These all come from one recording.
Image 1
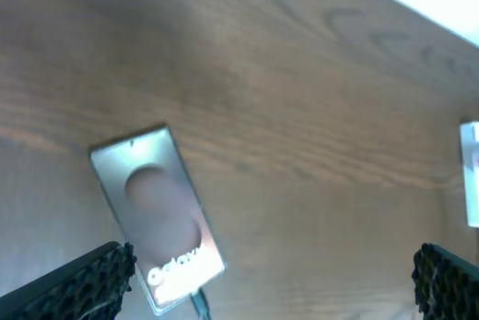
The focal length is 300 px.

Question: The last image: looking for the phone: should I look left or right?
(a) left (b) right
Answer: a

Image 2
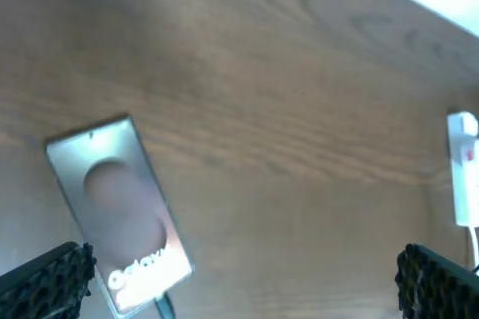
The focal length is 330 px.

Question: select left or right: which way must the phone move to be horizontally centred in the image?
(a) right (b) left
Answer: a

